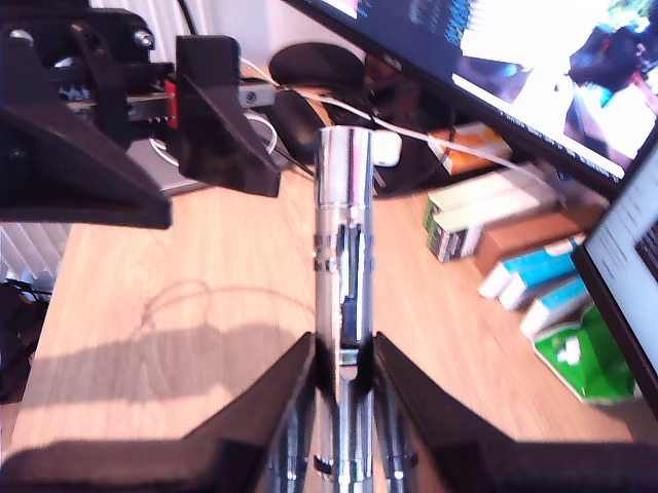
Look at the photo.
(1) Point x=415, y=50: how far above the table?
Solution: Its height is 0.161 m.
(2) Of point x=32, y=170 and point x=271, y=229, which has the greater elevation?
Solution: It's point x=32, y=170.
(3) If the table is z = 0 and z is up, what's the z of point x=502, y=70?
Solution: Its height is 0.189 m.
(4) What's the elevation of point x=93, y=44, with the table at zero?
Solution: Its height is 0.326 m.
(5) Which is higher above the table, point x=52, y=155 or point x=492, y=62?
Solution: Point x=52, y=155 is higher.
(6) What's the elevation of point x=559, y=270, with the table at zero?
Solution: Its height is 0.052 m.
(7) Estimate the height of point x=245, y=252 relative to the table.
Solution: It's 0.000 m up.
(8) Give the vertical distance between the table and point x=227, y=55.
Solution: It's 0.320 m up.
